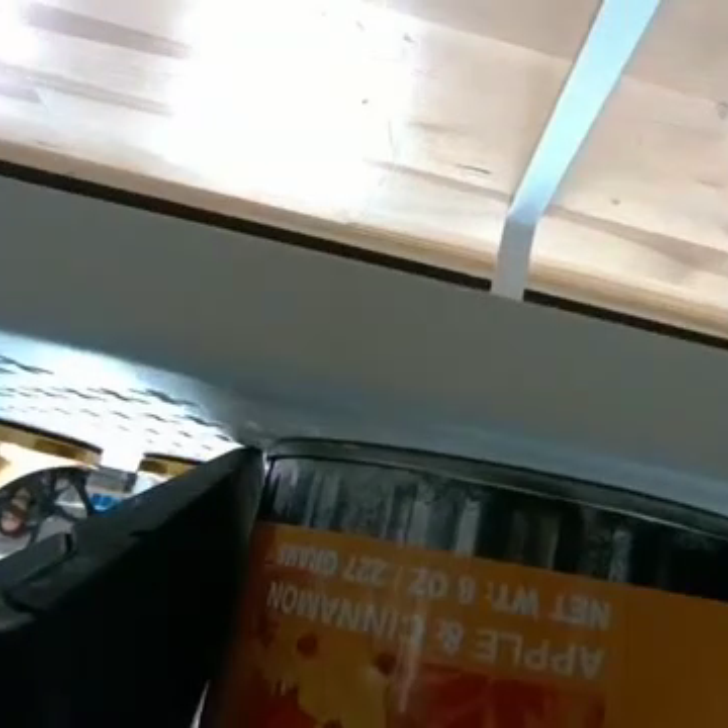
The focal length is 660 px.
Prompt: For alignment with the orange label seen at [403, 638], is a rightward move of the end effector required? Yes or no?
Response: No.

